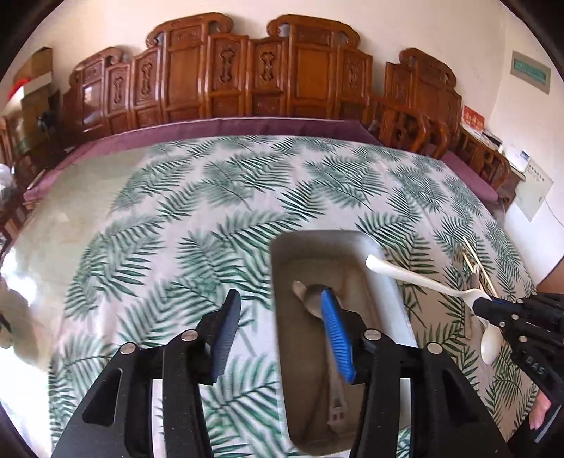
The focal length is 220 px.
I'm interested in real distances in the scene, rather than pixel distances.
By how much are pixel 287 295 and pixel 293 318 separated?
2.7 cm

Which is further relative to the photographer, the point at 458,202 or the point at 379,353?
the point at 458,202

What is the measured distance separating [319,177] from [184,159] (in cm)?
30.3

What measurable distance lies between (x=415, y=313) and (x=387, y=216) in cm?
18.3

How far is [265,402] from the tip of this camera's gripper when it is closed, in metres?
0.118

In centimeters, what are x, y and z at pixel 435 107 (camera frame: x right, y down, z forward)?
(105.4, -90.7, 98.9)

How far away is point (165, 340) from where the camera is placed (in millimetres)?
187

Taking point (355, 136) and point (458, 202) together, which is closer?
point (458, 202)

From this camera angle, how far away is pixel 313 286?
24.4cm

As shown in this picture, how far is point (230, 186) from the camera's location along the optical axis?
1.212ft

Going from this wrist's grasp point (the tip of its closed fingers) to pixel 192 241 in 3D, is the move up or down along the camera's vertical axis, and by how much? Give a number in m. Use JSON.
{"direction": "up", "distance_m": 0.033}

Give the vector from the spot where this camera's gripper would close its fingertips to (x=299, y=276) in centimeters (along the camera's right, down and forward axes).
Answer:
(2.0, 0.8, 11.9)

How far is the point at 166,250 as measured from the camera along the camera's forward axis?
0.869ft

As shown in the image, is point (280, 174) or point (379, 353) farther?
point (280, 174)

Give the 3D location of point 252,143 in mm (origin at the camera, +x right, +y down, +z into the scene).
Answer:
(-73, -239, 499)

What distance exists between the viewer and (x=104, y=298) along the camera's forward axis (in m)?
0.202

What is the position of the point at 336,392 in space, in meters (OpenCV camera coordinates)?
(0.053, 0.147, 0.165)

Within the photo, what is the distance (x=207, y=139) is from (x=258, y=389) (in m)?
0.567

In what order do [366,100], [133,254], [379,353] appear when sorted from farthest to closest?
1. [366,100]
2. [133,254]
3. [379,353]

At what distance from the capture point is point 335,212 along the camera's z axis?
34.0 cm

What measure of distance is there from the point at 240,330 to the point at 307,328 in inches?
2.71

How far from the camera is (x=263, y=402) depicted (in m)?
0.158

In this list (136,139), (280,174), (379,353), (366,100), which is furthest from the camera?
(366,100)

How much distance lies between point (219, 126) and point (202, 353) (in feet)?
3.388

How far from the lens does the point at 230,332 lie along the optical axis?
0.091m

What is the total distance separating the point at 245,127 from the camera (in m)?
0.879

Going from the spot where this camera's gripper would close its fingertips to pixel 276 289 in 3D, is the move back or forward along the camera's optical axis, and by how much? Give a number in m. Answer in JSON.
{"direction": "forward", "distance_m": 0.105}
